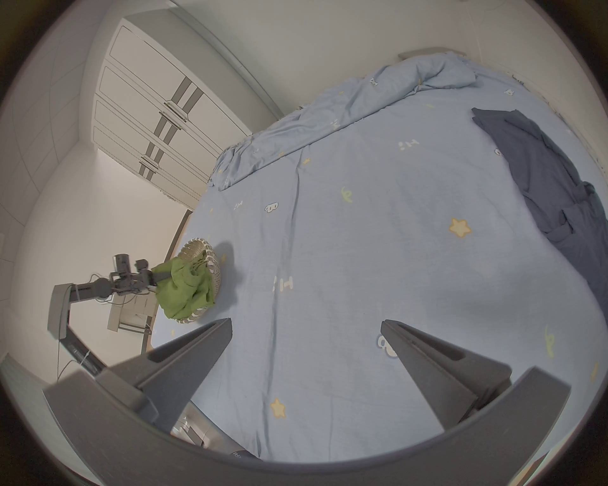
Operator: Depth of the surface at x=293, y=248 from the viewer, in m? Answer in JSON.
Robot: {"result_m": 0.362}
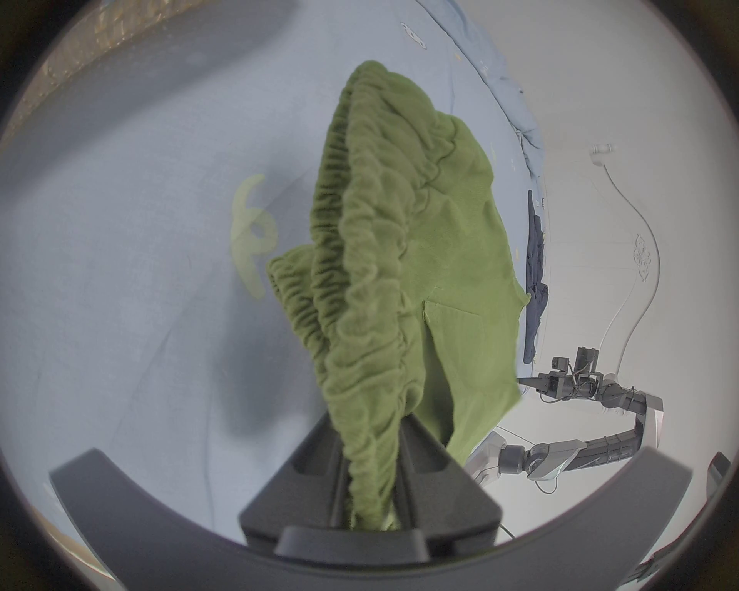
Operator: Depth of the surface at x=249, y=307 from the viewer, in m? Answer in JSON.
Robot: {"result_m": 0.080}
